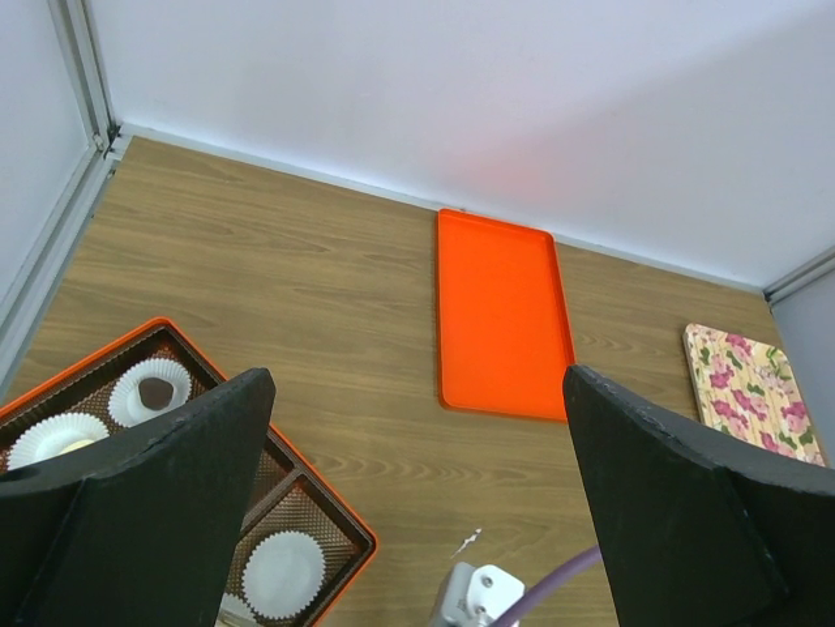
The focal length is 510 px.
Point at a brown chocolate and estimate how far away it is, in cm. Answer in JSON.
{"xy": [154, 391], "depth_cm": 50.8}
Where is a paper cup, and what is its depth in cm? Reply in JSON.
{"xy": [125, 408], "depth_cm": 49.0}
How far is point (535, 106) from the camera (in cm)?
65.4
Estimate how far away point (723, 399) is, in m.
0.783
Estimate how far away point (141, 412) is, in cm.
49.5
